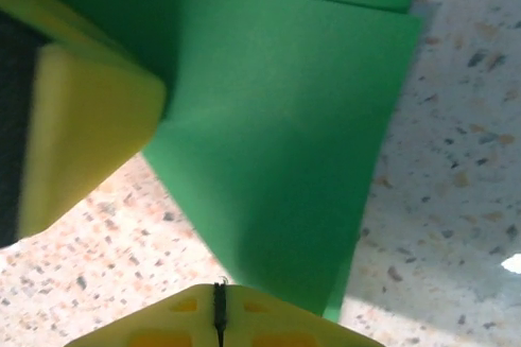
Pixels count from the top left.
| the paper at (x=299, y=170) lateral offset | 1.7cm to the right |
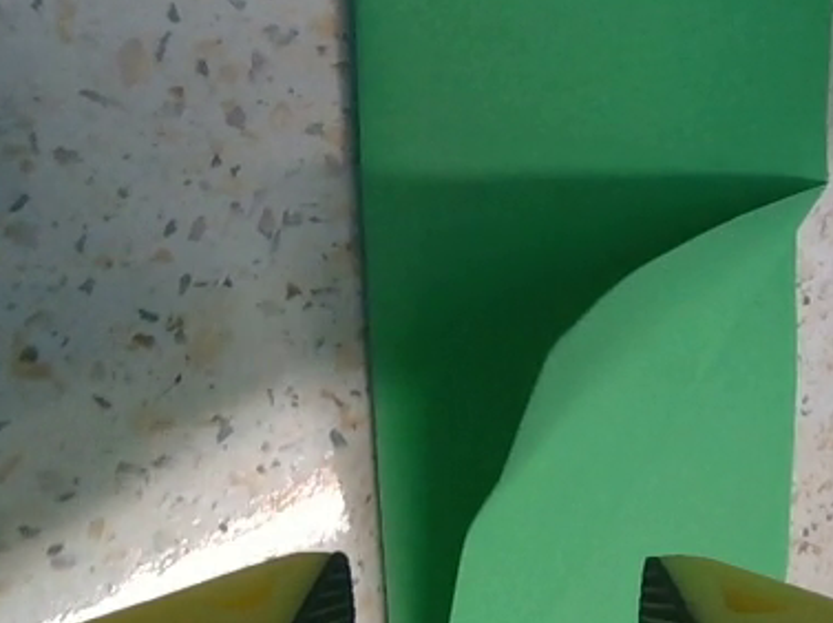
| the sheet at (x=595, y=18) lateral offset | 1.5cm to the right |
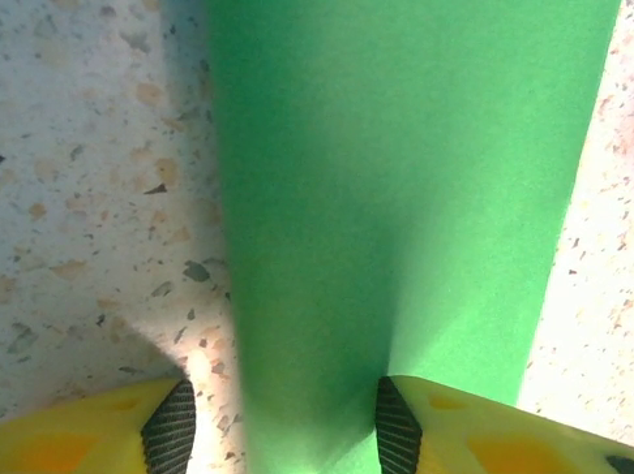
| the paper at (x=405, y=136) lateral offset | 2.1cm to the right |
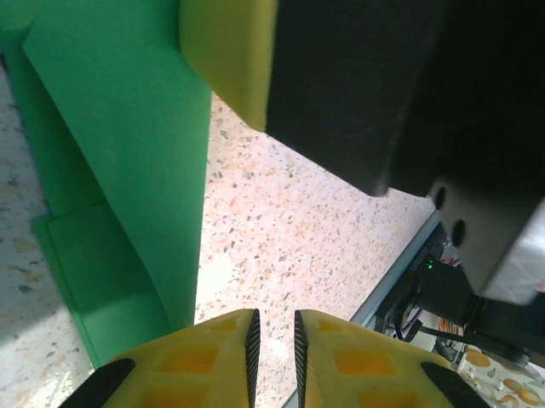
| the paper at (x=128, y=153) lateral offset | 4.1cm to the left |
